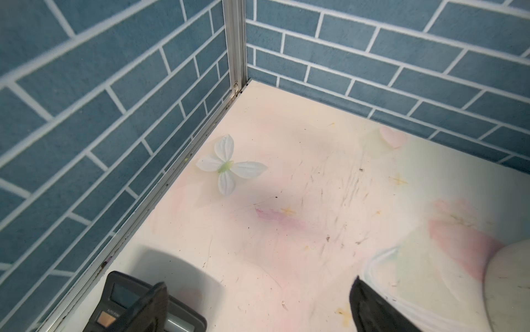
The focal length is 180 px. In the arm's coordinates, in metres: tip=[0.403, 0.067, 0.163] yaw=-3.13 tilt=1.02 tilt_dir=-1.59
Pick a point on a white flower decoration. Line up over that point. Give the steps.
White flower decoration: pixel (226, 168)
Where the gripper would land: (249, 298)
Offset right in the picture ≈ -0.043 m
Offset up in the picture ≈ 0.178 m
Picture right, in the arm's axes = (cos(yaw), sin(yaw)) = (cos(-3.13), sin(-3.13)) = (-1.000, -0.012)
Picture up, in the arm's axes = (-sin(yaw), cos(yaw)) = (0.012, -1.000)
Move = offset right × picture right + offset up × picture up = -0.043 × (-1.000, -0.012) + 0.178 × (0.012, -1.000) = (0.045, -0.177) m
New position = tip + move = (0.403, 0.067) + (0.045, -0.177) = (0.448, -0.110) m
Distance to move = √(0.045² + (-0.177)²) = 0.183 m
Already lined up (within 0.02 m)? 0.183 ≥ 0.02, so no
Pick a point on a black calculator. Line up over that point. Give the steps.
Black calculator: pixel (120, 299)
Where the gripper would land: (249, 298)
Offset right in the picture ≈ -0.134 m
Offset up in the picture ≈ 0.000 m
Picture right, in the arm's axes = (cos(yaw), sin(yaw)) = (cos(-3.13), sin(-3.13)) = (-1.000, -0.012)
Picture up, in the arm's axes = (-sin(yaw), cos(yaw)) = (0.012, -1.000)
Move = offset right × picture right + offset up × picture up = -0.134 × (-1.000, -0.012) + 0.000 × (0.012, -1.000) = (0.134, 0.002) m
New position = tip + move = (0.403, 0.067) + (0.134, 0.002) = (0.537, 0.069) m
Distance to move = √(0.134² + 0.002²) = 0.134 m
Already lined up (within 0.02 m)? 0.134 ≥ 0.02, so no
